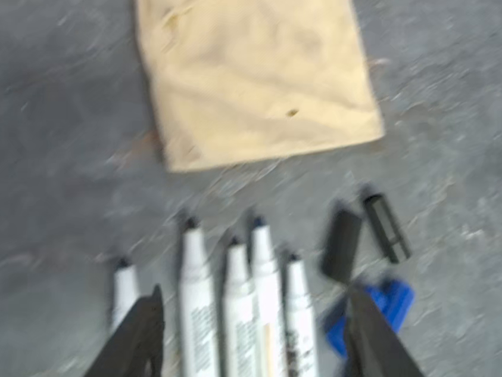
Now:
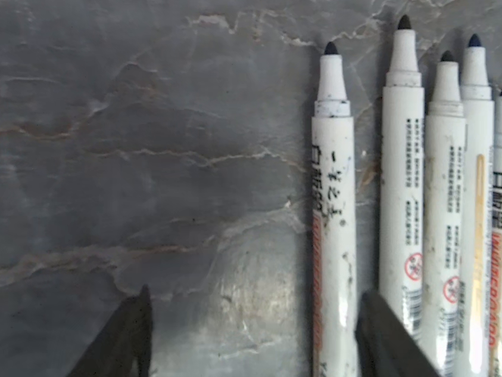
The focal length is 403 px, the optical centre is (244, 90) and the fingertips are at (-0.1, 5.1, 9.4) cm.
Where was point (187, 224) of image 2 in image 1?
out of view
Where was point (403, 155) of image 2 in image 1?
[191, 344]
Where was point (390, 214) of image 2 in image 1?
out of view
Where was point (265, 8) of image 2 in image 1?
[67, 236]
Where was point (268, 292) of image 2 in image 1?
out of view
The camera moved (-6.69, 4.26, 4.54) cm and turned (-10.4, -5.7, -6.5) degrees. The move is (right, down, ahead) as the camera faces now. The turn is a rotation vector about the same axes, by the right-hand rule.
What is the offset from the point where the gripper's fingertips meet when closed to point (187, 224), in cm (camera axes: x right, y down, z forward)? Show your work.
Match in image 1: out of view, so can't triangulate
Depth by eye ~ 12.4 cm
Right of the camera ~ -1.8 cm
Down from the camera ~ 3.9 cm
From the fingertips = (right, down, depth) - fingertips = (-1.8, 3.9, 12.4) - (-0.1, 5.1, 9.4) = (-1.7, -1.2, 3.0) cm
Would closing now pinch that exact spot? no
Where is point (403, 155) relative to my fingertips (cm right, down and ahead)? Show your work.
Match in image 1: (191, 344)
Lens distortion: small
Without the rotation = (191, 344) rotated by (10.4, 5.7, 6.5) degrees = (213, 245)
Disparity in x = 213 - 403 = -190 px
Pixels from centre = 213 - 244 = -31 px
Depth = (focal length * move right - pixels from centre * move ahead) / disparity = (403 * (-6.69) - (-31) * 4.54) / (-190) = (-2696.07 - (-140.74)) / (-190) = -2555.33 / (-190) = 13.4 cm
Right of the camera ~ 5.3 cm
Down from the camera ~ 2.0 cm
From the fingertips = (right, down, depth) - fingertips = (5.3, 2.0, 13.4) - (-0.1, 5.1, 9.4) = (5.4, -3.1, 4.0) cm
Would closing now pinch that exact spot? no
